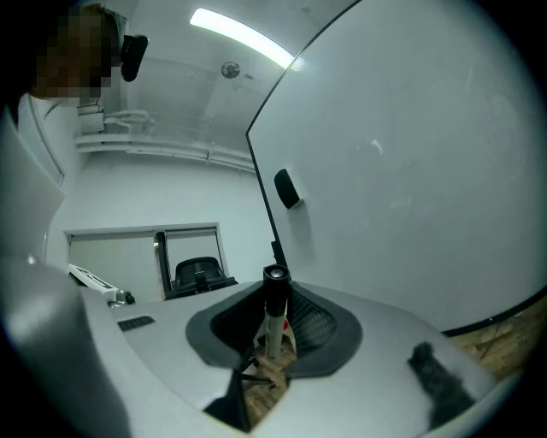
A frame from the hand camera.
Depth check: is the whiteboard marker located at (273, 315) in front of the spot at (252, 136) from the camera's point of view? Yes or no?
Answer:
yes
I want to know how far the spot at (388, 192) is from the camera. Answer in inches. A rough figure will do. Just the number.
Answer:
7
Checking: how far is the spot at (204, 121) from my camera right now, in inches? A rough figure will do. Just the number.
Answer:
72
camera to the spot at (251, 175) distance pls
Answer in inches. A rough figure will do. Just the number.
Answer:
102
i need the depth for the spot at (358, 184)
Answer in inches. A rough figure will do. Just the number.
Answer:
9
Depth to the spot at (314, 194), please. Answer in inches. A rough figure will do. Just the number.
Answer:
12
